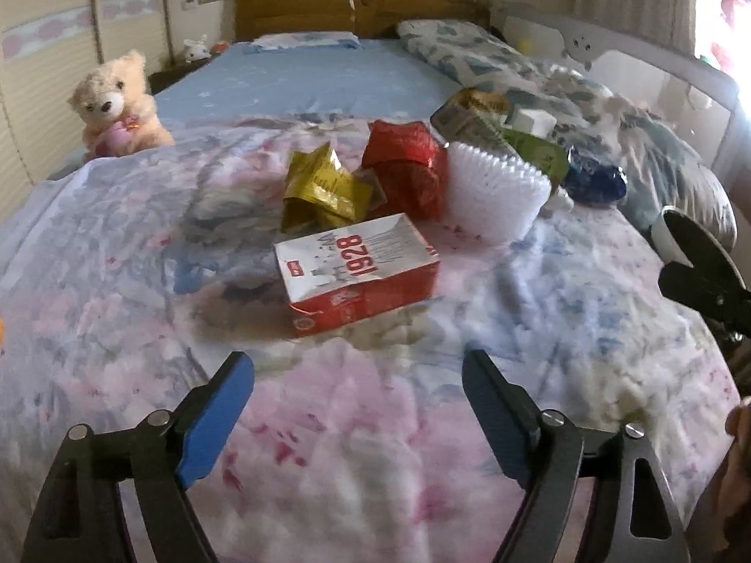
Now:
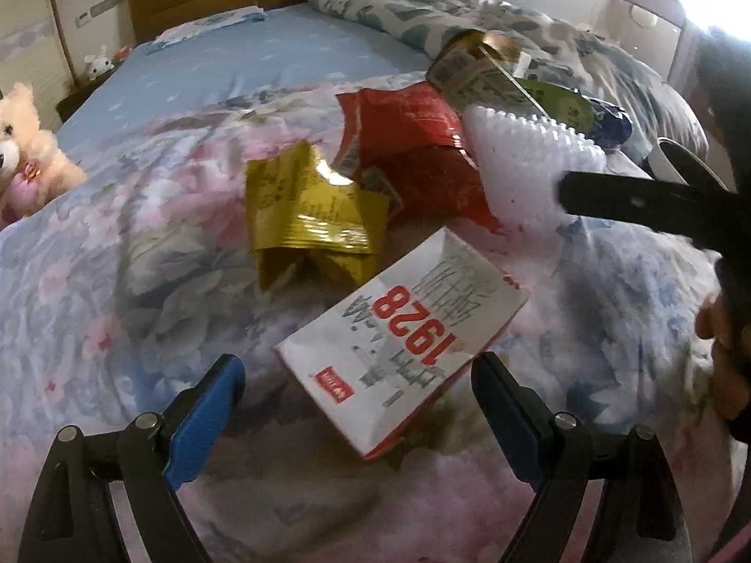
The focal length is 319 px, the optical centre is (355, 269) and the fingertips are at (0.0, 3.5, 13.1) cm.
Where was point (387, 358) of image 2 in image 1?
[331, 267]
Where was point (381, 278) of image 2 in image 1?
[348, 228]
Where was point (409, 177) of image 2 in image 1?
[391, 180]
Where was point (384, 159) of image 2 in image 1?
[377, 165]
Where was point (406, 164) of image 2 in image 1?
[390, 171]
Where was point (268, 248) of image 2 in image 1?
[288, 198]
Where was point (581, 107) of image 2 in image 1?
[558, 155]
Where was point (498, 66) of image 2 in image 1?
[480, 115]
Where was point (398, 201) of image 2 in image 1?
[383, 196]
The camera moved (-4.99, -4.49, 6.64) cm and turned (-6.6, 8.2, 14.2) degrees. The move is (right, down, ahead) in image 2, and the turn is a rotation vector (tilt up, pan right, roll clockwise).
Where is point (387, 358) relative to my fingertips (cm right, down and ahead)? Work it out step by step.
Match in image 1: (331, 267)
Lens distortion: small
Corrected for the turn = (331, 267) rotated by (6.6, -8.2, -14.2) degrees = (280, 242)
Parallax in y = 242 − 358 = -116 px
Pixels from centre = 242 − 269 = -27 px
Depth = (focal length × move down − pixels from centre × move ahead) / parallax = (319 × (-4.49) − (-27) × 6.64) / (-116) = (-1432.31 − (-179.28)) / (-116) = -1253.03 / (-116) = 10.8 cm
Right of the camera = (x − centre x) × depth / focal length = (387 − 355) × 10.8 / 319 = 1.1 cm
Down from the camera = (y − centre y) × depth / focal length = (358 − 269) × 10.8 / 319 = 3.0 cm
Offset = (right, down, depth) − fingertips = (1.1, 3.0, 10.8) − (0.0, 3.5, 13.1) = (1.1, -0.5, -2.3) cm
Would closing now pinch that exact spot? yes
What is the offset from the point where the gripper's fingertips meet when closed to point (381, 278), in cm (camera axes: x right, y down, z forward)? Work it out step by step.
Match in image 1: (348, 228)
Lens distortion: small
Corrected for the turn = (348, 228) rotated by (6.6, -8.2, -14.2) degrees = (287, 198)
Parallax in x = 287 − 381 = -94 px
Pixels from centre = 287 − 355 = -68 px
Depth = (focal length × move right − pixels from centre × move ahead) / parallax = (319 × (-4.99) − (-68) × 6.64) / (-94) = (-1591.81 − (-451.52)) / (-94) = -1140.29 / (-94) = 12.1 cm
Right of the camera = (x − centre x) × depth / focal length = (381 − 355) × 12.1 / 319 = 1.0 cm
Down from the camera = (y − centre y) × depth / focal length = (278 − 269) × 12.1 / 319 = 0.3 cm
Offset = (right, down, depth) − fingertips = (1.0, 0.3, 12.1) − (0.0, 3.5, 13.1) = (1.0, -3.2, -1.0) cm
Would closing now pinch that exact spot? no
